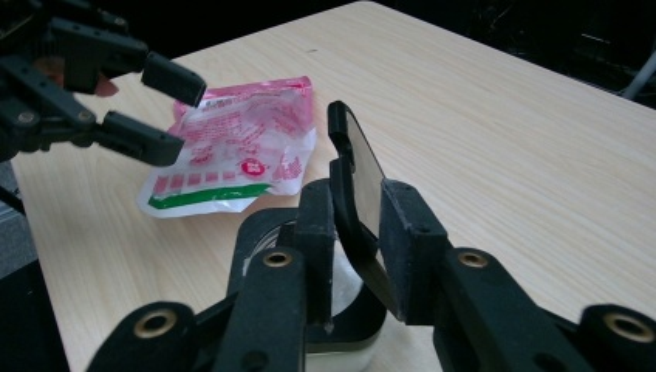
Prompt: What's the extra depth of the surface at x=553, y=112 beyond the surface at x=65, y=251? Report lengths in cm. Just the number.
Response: 12.6

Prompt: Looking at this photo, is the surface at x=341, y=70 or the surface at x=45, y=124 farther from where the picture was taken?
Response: surface at x=341, y=70

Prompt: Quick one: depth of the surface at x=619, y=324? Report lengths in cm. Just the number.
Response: 5.7

